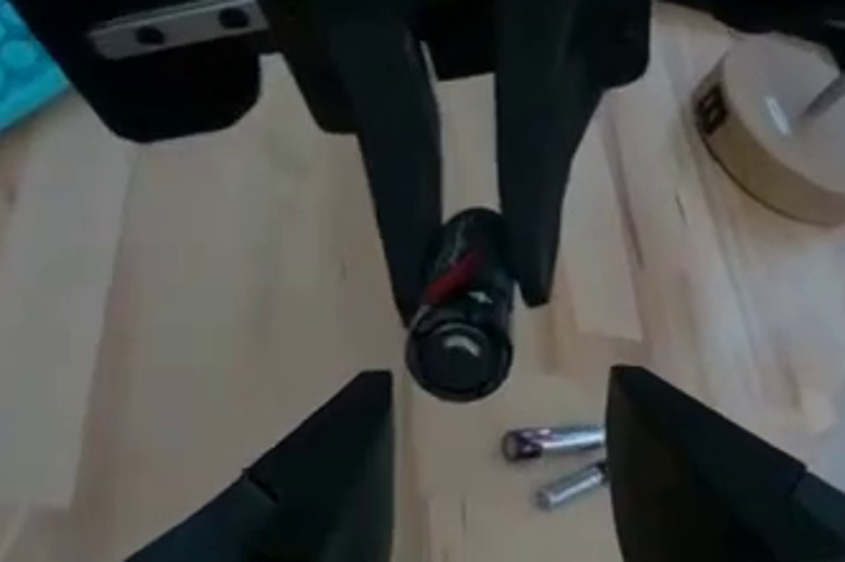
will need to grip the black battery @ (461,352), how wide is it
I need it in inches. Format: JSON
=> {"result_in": 0.5}
